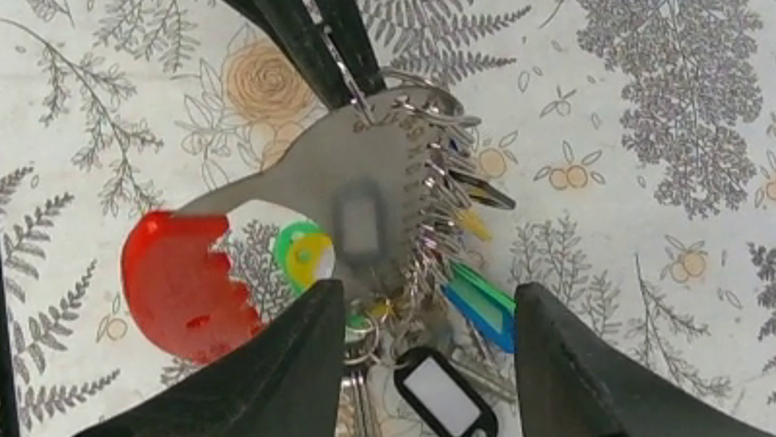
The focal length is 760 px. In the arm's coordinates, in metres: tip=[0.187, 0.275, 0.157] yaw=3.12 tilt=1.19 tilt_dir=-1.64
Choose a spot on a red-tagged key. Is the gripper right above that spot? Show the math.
Red-tagged key: at (185, 300)
Where the gripper would land: (390, 373)
Gap right in the image ≈ -0.055 m
Gap up in the image ≈ 0.007 m
Image right, in the arm's axes = (cos(yaw), sin(yaw)) = (cos(3.12), sin(3.12)) = (-1.000, 0.022)
Image up, in the arm's axes = (-sin(yaw), cos(yaw)) = (-0.022, -1.000)
Move = gap right · image right + gap up · image up = -0.055 · (-1.000, 0.022) + 0.007 · (-0.022, -1.000) = (0.055, -0.008) m
Target = tip + move = (0.187, 0.275) + (0.055, -0.008) = (0.242, 0.267) m
Distance to move = √(0.055² + (-0.008)²) = 0.056 m
Lined up (within 0.02 m)? 0.056 ≥ 0.02, so no
